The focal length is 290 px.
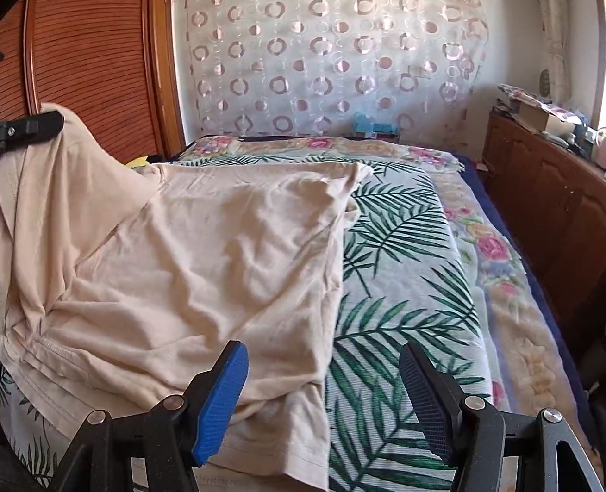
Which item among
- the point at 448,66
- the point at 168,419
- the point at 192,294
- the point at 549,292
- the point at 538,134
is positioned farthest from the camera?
the point at 448,66

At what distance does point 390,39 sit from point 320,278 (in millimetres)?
2034

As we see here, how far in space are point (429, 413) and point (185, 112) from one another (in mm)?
2590

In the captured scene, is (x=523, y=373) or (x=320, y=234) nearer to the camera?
(x=320, y=234)

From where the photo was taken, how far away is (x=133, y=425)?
6.1 cm

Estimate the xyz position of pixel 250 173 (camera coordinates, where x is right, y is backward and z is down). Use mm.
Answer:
(-73, -385, -101)

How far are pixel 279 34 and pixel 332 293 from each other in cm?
213.4

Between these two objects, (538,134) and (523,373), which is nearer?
(523,373)

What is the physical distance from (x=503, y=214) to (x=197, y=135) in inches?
94.30

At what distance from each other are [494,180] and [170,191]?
1949 mm

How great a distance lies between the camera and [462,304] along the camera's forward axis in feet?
0.623

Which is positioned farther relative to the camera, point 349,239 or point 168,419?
point 349,239

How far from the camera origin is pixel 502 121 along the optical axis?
56.41 inches

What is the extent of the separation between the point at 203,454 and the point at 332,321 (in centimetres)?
12.3

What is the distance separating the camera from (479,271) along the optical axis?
0.594 metres

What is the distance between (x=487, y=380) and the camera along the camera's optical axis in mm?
139

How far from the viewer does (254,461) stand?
109 millimetres

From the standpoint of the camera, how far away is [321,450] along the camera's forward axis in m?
0.110

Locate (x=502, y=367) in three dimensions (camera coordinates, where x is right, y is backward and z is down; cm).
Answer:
(36.1, -39.4, 21.3)

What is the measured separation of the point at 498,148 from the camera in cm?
151.6

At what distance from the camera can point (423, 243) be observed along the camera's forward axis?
253mm

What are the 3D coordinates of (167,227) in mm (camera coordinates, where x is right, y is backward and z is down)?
(-147, -288, -23)

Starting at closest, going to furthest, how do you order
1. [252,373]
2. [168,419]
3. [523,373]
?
[168,419] → [252,373] → [523,373]
